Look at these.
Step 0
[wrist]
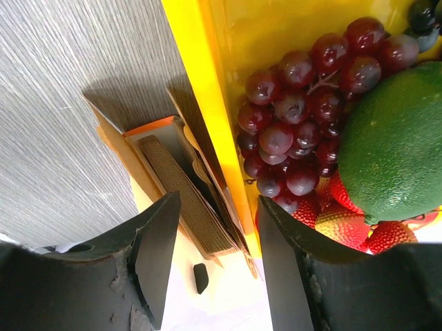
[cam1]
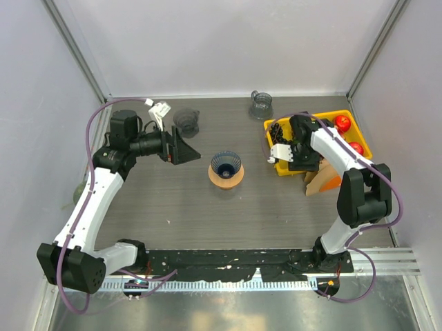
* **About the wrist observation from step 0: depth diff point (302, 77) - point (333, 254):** 3 in
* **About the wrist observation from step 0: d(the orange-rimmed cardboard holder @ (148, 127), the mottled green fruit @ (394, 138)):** 6 in
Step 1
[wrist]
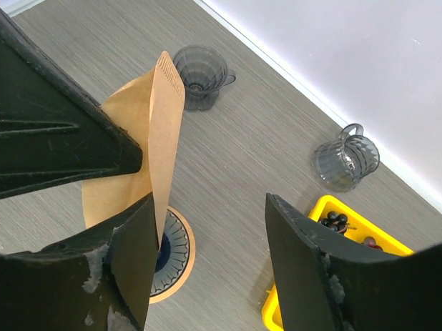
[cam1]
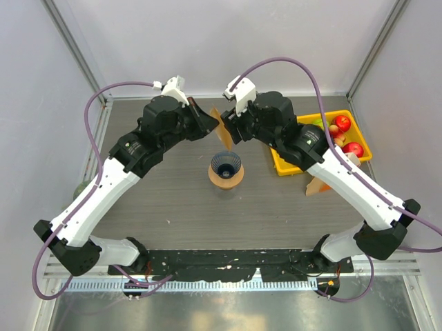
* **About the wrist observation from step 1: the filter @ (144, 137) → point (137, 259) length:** 2 in
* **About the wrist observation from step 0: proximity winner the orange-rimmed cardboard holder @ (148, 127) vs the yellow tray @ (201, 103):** the yellow tray
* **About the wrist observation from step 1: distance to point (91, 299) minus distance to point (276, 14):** -21 in
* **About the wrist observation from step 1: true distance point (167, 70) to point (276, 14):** 22 in
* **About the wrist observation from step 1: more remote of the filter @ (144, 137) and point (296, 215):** the filter @ (144, 137)
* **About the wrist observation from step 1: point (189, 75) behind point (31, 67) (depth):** 18 in
